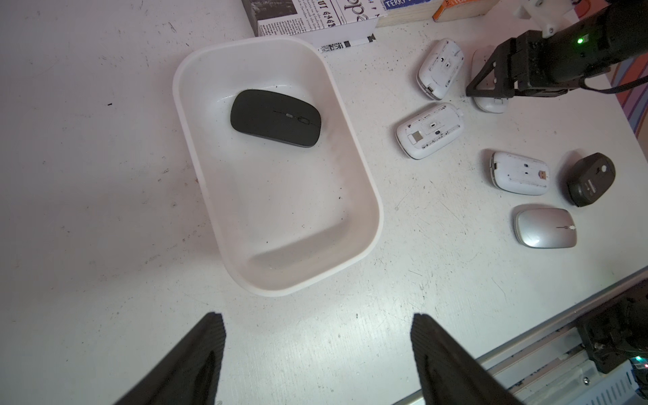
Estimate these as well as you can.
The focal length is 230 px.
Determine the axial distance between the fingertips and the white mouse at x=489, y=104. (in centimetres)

33.5 cm

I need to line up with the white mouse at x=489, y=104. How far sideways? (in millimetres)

right 270 mm

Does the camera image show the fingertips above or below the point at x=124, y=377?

above

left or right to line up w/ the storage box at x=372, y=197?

right

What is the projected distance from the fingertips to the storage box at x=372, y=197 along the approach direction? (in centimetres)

16.2 cm

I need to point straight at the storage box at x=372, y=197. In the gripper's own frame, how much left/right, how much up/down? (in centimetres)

right 5.2 cm, down 2.3 cm

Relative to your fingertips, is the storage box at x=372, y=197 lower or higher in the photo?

higher

